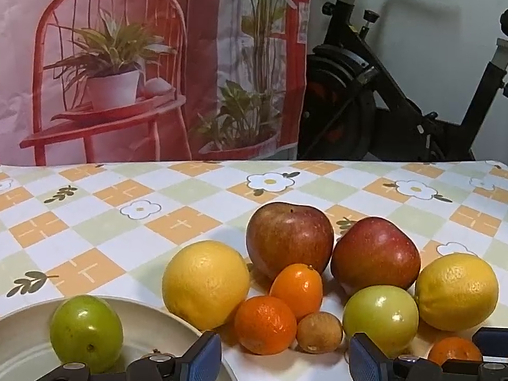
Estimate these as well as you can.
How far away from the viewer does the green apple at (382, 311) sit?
The z-distance from the camera to the green apple at (382, 311) is 0.227 m.

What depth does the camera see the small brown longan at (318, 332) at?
Looking through the camera, the small brown longan at (318, 332) is about 0.235 m away.

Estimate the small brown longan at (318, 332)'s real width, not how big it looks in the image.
The small brown longan at (318, 332) is approximately 0.028 m in width.

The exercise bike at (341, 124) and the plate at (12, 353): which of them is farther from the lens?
Ranking the exercise bike at (341, 124) and the plate at (12, 353) by depth, the farther comes out as the exercise bike.

